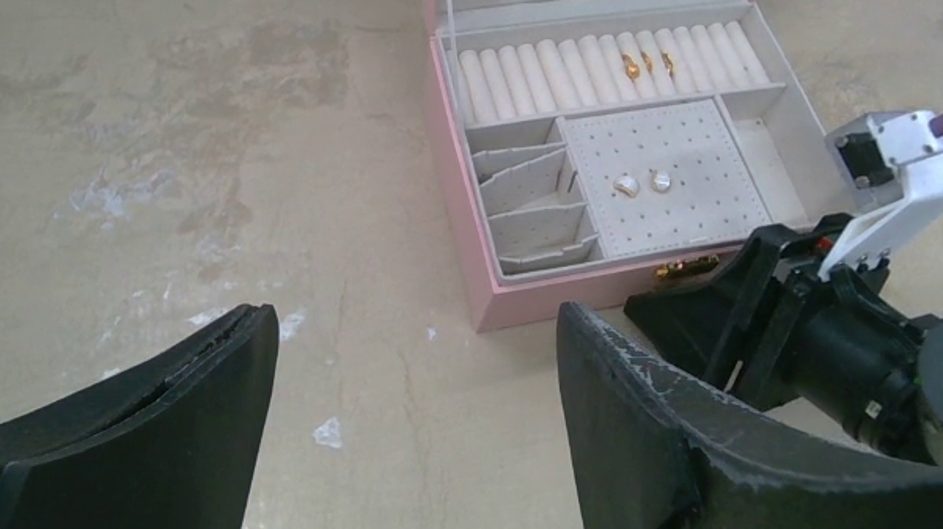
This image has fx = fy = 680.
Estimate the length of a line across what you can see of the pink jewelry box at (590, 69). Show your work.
Actual size ≈ 23.5 cm
Edge pixels: (429, 78), (784, 59)
Size in pixels = √((784 − 429)² + (78 − 59)²) = 356 px
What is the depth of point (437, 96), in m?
0.424
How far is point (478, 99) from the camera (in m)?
0.416
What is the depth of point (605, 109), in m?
0.415
